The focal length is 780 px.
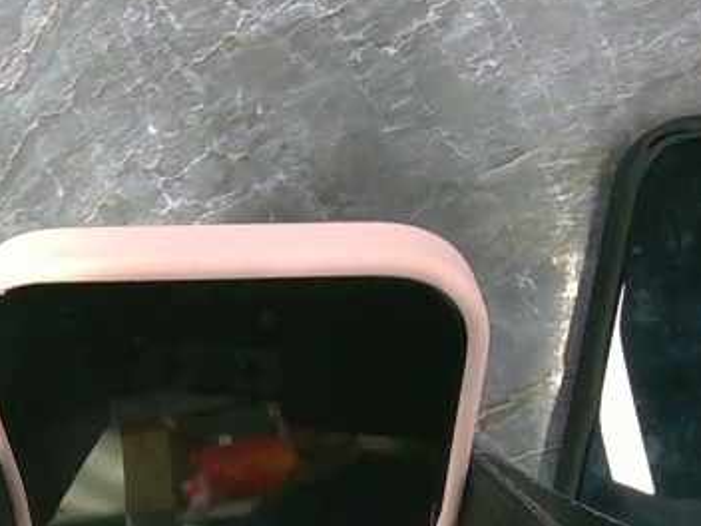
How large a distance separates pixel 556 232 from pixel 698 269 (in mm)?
28

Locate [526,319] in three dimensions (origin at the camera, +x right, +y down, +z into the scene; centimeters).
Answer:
(3.8, 1.3, 17.6)

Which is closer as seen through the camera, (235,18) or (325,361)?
(325,361)

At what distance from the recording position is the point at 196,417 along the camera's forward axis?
4.53 inches

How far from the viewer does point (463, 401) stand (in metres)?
0.116

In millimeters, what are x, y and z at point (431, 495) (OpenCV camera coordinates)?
(13, 37, 124)

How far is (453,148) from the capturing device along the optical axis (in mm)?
176

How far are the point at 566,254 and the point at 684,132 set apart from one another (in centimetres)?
3.2

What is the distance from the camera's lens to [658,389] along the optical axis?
164 millimetres

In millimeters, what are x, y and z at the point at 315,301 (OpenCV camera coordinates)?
(-5, 5, 107)

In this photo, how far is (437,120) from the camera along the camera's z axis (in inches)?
6.92

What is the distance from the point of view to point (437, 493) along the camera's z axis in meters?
0.124

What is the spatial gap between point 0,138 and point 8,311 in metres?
0.099

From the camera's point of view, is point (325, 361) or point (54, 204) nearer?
point (325, 361)

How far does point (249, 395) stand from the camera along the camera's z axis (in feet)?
0.374

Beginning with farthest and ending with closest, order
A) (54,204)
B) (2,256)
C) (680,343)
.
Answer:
(54,204) → (680,343) → (2,256)

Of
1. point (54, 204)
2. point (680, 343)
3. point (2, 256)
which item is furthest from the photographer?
point (54, 204)

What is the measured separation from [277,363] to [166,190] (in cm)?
8.4

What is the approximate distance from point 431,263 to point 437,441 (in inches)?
1.18

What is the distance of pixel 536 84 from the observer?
0.174 m

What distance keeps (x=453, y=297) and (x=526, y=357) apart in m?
0.075

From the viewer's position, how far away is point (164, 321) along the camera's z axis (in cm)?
10.7

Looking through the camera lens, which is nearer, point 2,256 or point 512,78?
point 2,256
